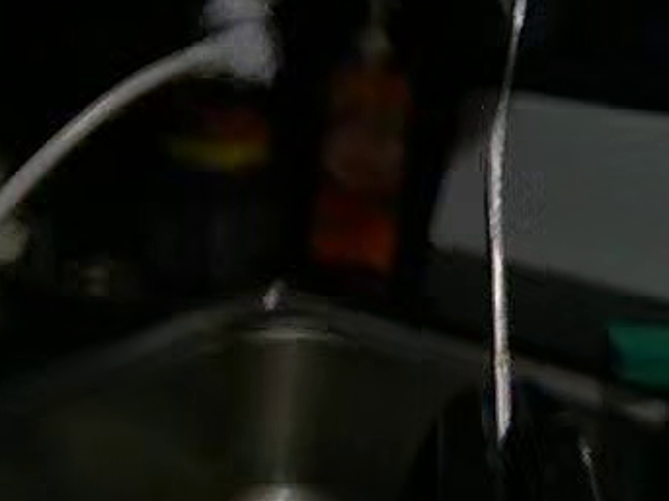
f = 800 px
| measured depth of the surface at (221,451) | 638 millimetres |
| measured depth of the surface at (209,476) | 626 millimetres |
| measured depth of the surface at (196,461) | 615 millimetres |
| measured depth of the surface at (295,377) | 656 millimetres |
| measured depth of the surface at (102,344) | 551 millimetres |
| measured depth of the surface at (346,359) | 647 millimetres |
